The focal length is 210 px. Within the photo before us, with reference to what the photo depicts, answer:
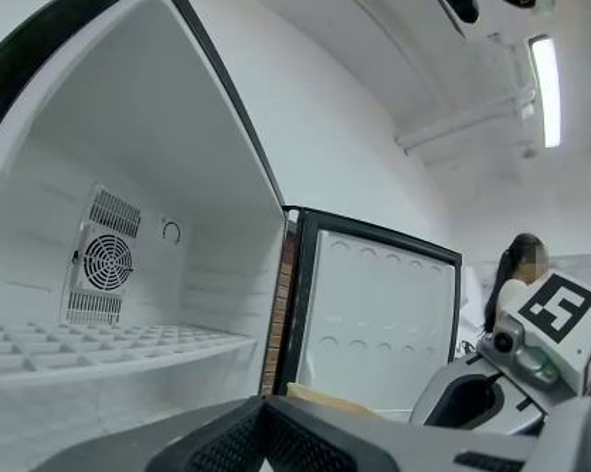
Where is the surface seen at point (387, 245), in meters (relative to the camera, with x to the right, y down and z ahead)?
(0.192, 0.016, 0.442)

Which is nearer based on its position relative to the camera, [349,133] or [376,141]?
[349,133]

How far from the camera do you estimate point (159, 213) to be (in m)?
0.348

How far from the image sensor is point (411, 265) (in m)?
0.442

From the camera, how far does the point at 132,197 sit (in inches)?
11.34

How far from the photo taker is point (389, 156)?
1846mm

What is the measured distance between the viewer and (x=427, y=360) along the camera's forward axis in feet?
1.251

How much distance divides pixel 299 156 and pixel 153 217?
0.900 metres

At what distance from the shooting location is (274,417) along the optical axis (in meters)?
0.078

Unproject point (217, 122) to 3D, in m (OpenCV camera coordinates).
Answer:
(-0.075, -0.119, 0.205)

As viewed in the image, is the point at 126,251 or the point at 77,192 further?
the point at 126,251

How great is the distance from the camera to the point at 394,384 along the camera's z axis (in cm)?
35.4

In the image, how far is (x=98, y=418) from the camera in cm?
15.8

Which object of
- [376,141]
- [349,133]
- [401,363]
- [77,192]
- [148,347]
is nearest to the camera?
[148,347]

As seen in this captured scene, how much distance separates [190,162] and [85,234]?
0.173 metres

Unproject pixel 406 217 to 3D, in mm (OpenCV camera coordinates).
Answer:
(966, -185, 1857)

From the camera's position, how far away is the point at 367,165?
61.44 inches

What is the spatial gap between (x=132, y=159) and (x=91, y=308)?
21.9cm

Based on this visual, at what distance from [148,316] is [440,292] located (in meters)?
0.604

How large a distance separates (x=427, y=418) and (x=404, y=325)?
11.92 inches

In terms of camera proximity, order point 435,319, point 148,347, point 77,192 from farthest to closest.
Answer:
point 435,319, point 77,192, point 148,347

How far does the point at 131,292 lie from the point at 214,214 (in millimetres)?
212

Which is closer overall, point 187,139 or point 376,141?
point 187,139
